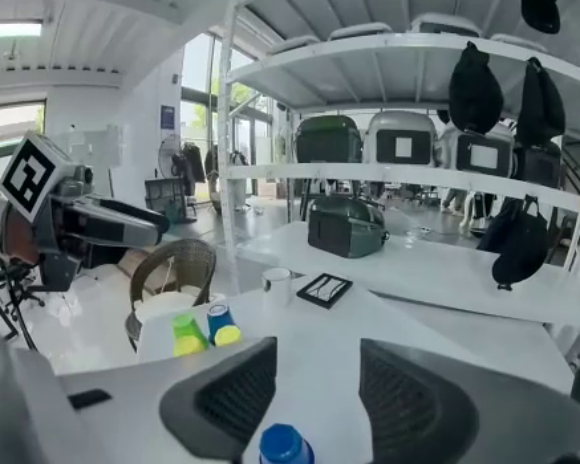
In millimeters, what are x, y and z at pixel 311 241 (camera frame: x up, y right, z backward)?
(-48, 101, -959)

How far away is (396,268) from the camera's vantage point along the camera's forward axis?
0.716 metres

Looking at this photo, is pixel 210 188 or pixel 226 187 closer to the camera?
pixel 226 187

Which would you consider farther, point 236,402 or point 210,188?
point 210,188

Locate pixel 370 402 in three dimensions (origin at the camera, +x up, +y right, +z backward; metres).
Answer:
(-0.094, 0.042, -0.083)

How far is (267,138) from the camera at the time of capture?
18.599 feet

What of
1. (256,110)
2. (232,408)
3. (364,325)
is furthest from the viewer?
(256,110)

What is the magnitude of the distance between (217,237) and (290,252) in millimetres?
2021

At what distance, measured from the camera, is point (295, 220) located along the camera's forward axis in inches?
57.62

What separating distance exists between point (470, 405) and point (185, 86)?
17.931ft

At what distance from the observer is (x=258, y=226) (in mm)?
3142

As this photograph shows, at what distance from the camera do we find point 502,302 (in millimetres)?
429

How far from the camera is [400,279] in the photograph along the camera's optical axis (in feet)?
2.105

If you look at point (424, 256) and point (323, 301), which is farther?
point (424, 256)

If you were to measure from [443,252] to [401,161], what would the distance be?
0.532 meters

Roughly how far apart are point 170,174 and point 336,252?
3.917 m

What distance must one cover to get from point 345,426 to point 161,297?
1.168m

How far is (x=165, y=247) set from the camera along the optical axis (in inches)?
43.13

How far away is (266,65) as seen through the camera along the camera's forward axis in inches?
25.67

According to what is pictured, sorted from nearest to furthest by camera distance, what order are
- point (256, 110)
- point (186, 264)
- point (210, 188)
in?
point (186, 264) → point (210, 188) → point (256, 110)

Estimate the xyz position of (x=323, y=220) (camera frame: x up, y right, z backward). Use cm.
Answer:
(5.0, 14.5, -86.9)

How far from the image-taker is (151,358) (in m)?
0.350

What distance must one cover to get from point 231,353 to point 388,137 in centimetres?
89.5
